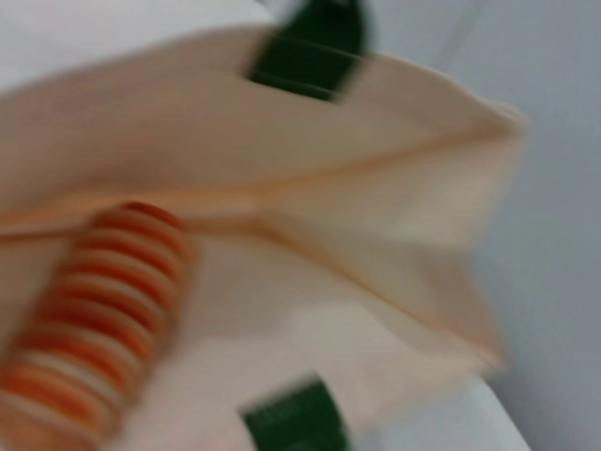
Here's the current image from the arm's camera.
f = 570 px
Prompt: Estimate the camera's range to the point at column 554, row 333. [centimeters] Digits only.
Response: 38.9

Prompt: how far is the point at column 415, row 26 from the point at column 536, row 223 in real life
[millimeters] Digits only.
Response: 200

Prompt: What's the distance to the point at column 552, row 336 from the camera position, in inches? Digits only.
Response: 15.4

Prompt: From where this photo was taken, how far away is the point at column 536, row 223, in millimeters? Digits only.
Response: 402

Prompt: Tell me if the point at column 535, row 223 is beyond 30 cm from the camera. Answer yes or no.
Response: yes

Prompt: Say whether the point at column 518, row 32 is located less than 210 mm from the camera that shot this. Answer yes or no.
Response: no

